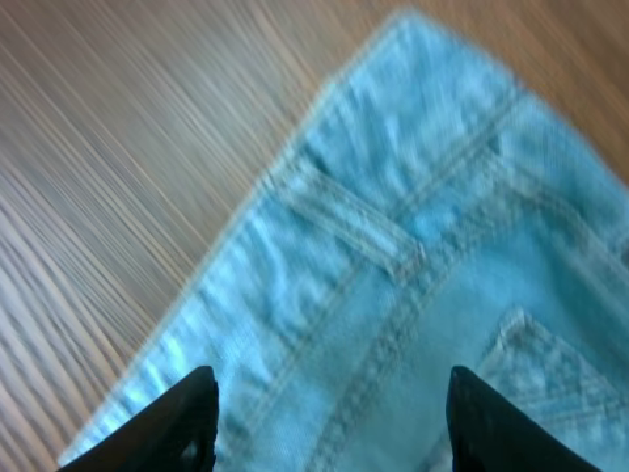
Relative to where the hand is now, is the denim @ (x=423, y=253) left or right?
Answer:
For the denim @ (x=423, y=253), it's right.
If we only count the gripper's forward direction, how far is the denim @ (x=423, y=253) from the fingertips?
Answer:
It's 9.5 cm.
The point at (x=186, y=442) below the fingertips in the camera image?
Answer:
Yes.
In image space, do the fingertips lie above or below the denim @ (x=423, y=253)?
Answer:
In the 2D image, the fingertips are below the denim @ (x=423, y=253).
